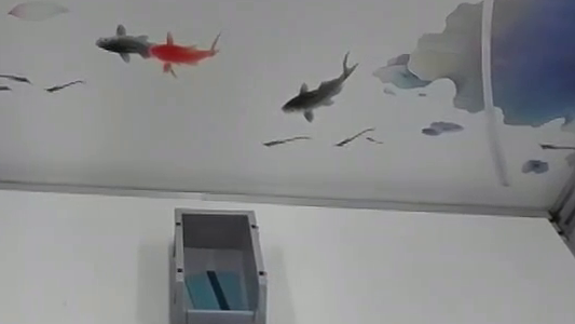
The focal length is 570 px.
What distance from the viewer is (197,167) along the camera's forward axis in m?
1.03

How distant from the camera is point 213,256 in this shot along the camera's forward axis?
90.8 cm

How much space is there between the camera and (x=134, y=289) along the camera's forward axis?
83.1cm

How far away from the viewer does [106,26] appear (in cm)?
83.3

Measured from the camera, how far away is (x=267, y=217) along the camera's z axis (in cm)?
102.1

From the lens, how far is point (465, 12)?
913 mm

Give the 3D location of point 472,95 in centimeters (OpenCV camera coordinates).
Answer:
(28.9, -10.8, 101.2)

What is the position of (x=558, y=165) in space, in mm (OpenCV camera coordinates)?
(452, 5, 1118)

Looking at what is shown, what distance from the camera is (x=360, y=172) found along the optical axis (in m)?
1.08

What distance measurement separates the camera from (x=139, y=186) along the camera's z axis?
104.9 centimetres

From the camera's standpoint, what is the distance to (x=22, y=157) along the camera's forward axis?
97.1cm
